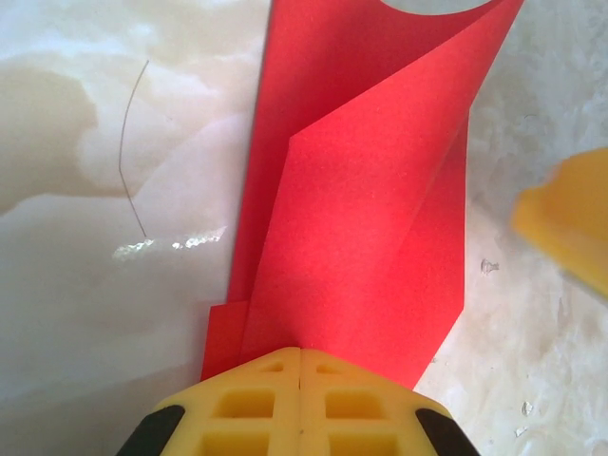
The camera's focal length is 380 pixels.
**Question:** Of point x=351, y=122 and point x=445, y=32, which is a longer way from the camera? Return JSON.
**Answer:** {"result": "point x=445, y=32"}

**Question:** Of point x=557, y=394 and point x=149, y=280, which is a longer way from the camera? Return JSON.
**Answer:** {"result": "point x=557, y=394"}

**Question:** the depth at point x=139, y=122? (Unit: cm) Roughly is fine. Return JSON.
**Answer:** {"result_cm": 8}

